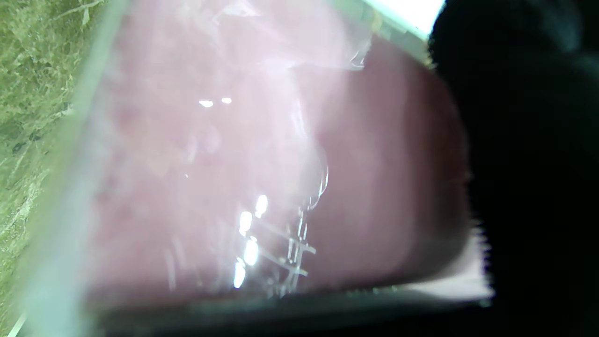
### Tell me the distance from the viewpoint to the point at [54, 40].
Roughly 20.7 cm.

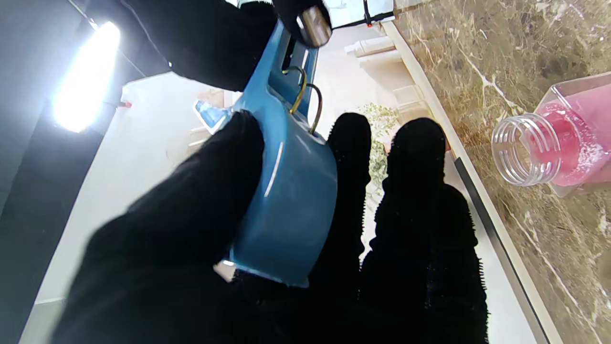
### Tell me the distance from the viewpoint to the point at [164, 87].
Roughly 113.2 cm.

